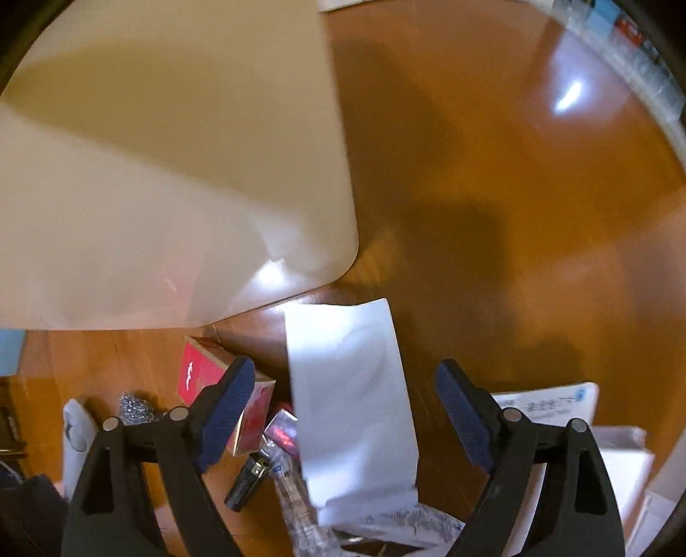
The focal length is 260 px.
Let me know the depth of the point at (197,449). Tell me briefly.

Somewhere near 6.1 centimeters.

Camera distance of the point at (416,183)? Tell me briefly.

Somewhere near 19.0 centimeters.

The point at (488,361) is how far from the camera? Tell me briefly.

I'd estimate 16.7 centimeters.

Is the point at (478,99) nearer to the point the photo was taken from than the point at (555,289)?

nope

